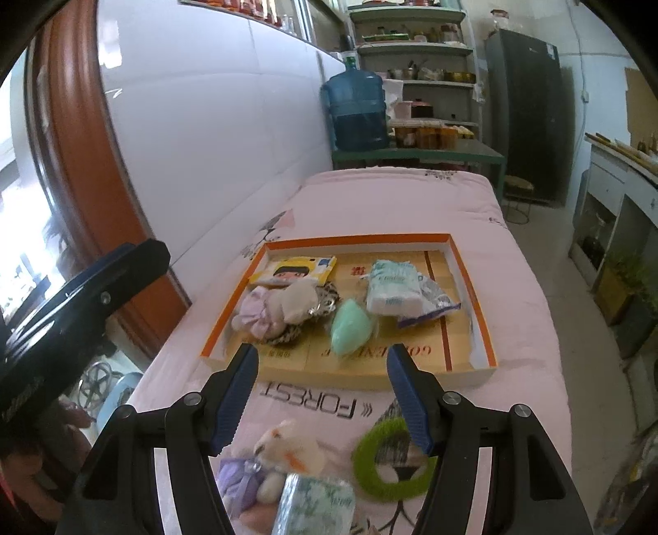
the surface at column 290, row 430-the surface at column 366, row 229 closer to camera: The surface at column 290, row 430
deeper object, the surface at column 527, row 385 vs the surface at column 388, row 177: The surface at column 388, row 177
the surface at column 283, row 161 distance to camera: 665 millimeters
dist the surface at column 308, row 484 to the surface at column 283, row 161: 727 millimeters
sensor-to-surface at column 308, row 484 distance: 129 millimeters
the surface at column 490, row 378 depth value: 201 millimeters
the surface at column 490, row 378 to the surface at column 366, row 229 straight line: 330 millimeters
